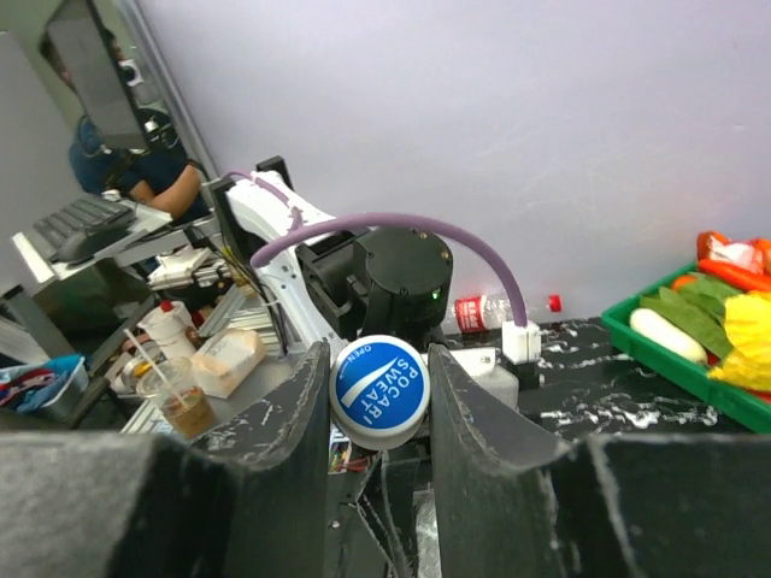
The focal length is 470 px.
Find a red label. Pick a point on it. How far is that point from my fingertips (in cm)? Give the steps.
Where the fingertips would meet: pixel (384, 355), depth ~ 14.9 cm
Red label: pixel (466, 307), depth ~ 87.7 cm
Forward = object depth - fingertip depth = 87.7 - 14.9 = 72.8 cm
Right of the fingertips ~ 14.4 cm
Down from the fingertips ~ 0.6 cm
Total distance = sqrt(forward**2 + right**2 + down**2) = sqrt(72.8**2 + 14.4**2 + 0.6**2) = 74.2 cm
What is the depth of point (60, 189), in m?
2.308
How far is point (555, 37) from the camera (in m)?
0.657
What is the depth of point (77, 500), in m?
0.032
